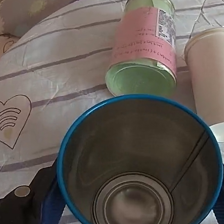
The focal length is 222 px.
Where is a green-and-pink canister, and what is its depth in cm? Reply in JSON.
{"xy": [145, 46], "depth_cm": 19.2}
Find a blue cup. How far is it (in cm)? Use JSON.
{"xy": [142, 169], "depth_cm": 12.3}
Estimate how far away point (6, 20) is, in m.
1.027
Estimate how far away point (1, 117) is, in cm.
21.8
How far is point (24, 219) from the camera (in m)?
0.058
